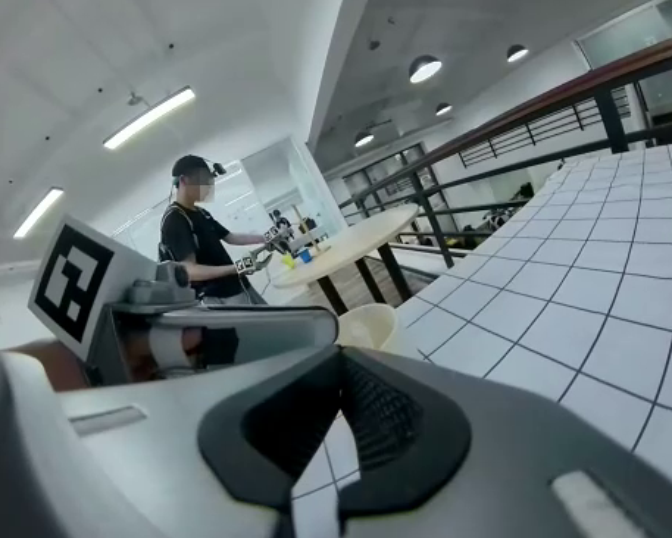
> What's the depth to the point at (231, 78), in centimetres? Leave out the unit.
241
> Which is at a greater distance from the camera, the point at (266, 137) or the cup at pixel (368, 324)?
point at (266, 137)
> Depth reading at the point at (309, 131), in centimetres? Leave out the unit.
285
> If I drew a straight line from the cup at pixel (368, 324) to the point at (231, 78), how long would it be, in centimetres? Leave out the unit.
391
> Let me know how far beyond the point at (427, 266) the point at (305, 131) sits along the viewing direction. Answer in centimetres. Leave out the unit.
104
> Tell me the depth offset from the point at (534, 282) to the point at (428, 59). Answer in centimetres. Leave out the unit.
180
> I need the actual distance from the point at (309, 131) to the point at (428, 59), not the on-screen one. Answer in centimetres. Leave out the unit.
195
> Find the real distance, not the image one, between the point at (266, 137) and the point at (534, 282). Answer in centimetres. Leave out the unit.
372
